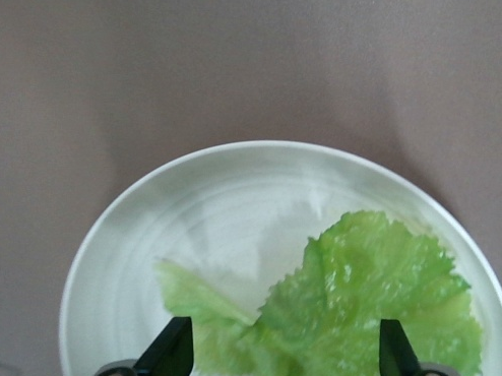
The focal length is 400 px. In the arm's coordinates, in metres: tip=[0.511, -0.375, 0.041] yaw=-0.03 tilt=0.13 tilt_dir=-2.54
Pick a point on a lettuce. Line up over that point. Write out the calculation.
Lettuce: at (308, 352)
Where the gripper would land: (294, 318)
Offset right in the image ≈ 0.007 m
Offset up in the image ≈ -0.016 m
Image right, in the arm's axes = (cos(yaw), sin(yaw)) = (cos(-0.03), sin(-0.03)) = (1.000, -0.030)
Image up, in the arm's axes = (-sin(yaw), cos(yaw)) = (0.030, 1.000)
Move = offset right · image right + offset up · image up = 0.007 · (1.000, -0.030) + (-0.016) · (0.030, 1.000) = (0.007, -0.016) m
New position = tip + move = (0.511, -0.375) + (0.007, -0.016) = (0.518, -0.391) m
Distance to move = √(0.007² + (-0.016)²) = 0.017 m
Lined up already (within 0.02 m)? 0.017 < 0.02, so yes
